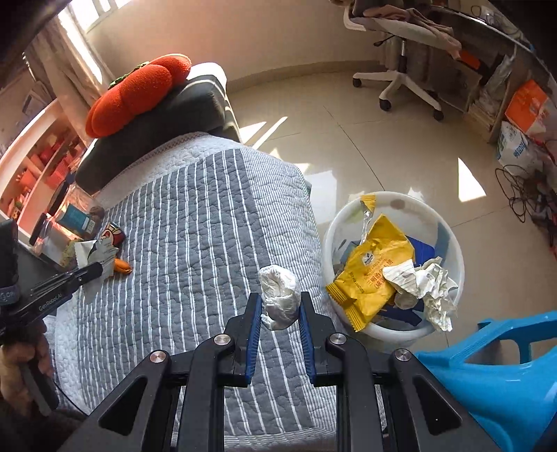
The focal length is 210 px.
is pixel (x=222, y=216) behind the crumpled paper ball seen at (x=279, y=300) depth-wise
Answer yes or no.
yes
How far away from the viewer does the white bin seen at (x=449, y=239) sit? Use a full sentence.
The white bin seen at (x=449, y=239) appears at a camera distance of 21.8cm.
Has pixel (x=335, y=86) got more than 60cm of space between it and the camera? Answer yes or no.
yes
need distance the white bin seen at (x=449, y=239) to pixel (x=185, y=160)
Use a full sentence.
The distance of the white bin seen at (x=449, y=239) from pixel (x=185, y=160) is about 51.2cm.
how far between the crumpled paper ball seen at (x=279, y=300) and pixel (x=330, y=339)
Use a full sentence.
The distance separating the crumpled paper ball seen at (x=279, y=300) and pixel (x=330, y=339) is roughly 3.9cm.
